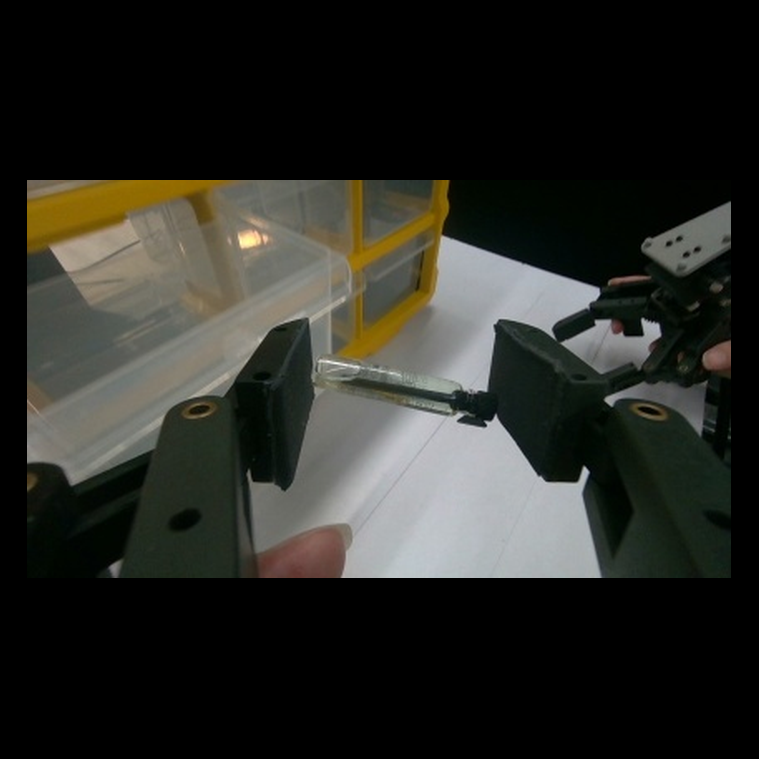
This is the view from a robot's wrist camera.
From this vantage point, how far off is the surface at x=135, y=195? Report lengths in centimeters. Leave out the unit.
15.3
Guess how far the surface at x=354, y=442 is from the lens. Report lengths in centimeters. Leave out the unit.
31.7
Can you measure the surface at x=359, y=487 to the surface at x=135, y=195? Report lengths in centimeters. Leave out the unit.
23.2
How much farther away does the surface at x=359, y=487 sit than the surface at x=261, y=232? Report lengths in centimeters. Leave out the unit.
11.6
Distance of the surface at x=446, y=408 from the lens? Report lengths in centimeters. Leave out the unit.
9.0
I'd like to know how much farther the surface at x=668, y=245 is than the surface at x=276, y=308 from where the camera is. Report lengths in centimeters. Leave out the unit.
15.3
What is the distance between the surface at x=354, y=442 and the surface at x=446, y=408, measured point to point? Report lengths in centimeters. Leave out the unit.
23.5
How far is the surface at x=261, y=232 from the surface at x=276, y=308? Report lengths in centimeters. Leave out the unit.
5.7
